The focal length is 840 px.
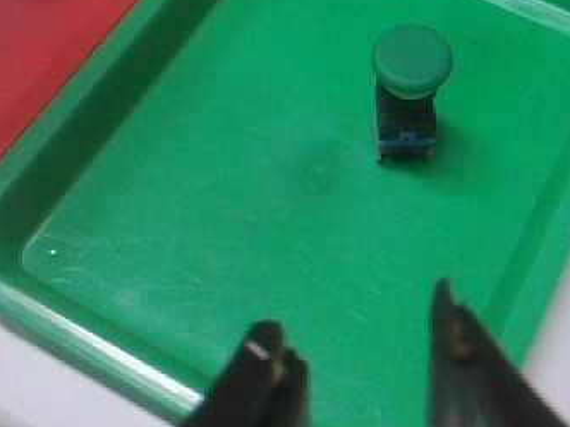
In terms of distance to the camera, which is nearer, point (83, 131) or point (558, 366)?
point (558, 366)

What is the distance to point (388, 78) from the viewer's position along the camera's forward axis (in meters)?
0.380

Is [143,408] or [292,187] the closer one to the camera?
[143,408]

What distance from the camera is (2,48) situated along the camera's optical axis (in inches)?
18.93

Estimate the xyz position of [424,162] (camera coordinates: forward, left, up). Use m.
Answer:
(0.443, -0.074, 0.027)

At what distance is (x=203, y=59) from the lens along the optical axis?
0.476 m

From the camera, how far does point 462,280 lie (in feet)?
1.359

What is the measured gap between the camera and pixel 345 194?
437 mm

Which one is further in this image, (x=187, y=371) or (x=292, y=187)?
(x=292, y=187)

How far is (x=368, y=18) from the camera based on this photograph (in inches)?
19.14

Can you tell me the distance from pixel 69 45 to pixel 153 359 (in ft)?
0.563

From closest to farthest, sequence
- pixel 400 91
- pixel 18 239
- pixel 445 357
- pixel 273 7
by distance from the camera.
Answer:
pixel 445 357
pixel 400 91
pixel 18 239
pixel 273 7

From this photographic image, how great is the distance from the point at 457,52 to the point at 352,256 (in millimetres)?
140

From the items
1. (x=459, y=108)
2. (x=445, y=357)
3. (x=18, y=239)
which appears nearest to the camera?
(x=445, y=357)

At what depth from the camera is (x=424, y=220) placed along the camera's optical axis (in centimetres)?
42.9

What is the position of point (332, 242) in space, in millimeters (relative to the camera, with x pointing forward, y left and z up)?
(425, -24, -15)

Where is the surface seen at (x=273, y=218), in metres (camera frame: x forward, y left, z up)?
(0.432, 0.006, -0.003)

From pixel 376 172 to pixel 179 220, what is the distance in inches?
4.11

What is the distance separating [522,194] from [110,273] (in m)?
0.211

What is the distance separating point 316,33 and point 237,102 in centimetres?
6.4

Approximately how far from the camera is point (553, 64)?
1.533 feet

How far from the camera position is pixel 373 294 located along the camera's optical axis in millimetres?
413

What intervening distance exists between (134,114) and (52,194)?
6.2cm
